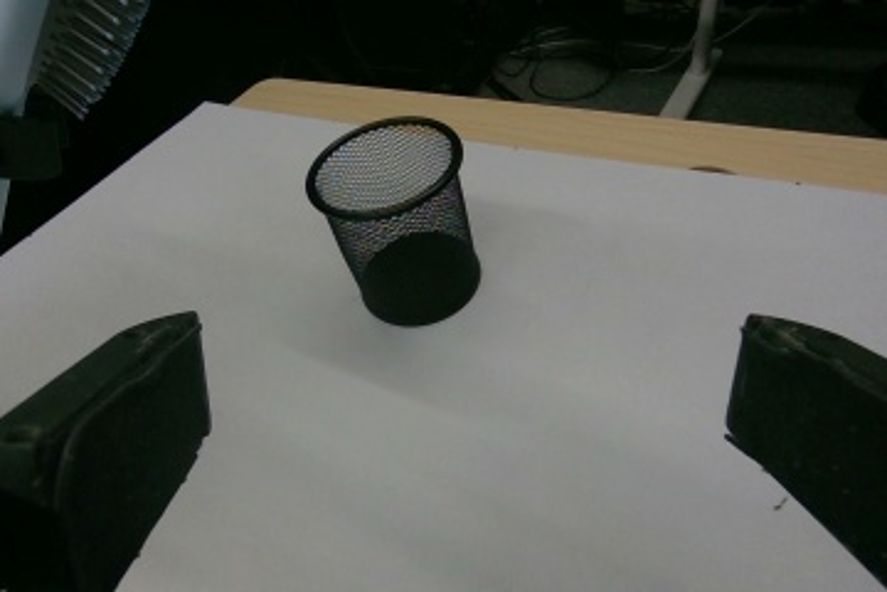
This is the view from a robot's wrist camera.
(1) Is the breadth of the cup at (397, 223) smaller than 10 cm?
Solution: Yes.
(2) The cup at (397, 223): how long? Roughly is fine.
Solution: In the real world, the longest dimension of the cup at (397, 223) is about 13 cm.
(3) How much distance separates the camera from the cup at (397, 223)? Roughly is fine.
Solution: The cup at (397, 223) appears at a camera distance of 28 cm.
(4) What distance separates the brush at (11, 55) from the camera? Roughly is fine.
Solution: From the lens, the brush at (11, 55) is about 17 cm away.
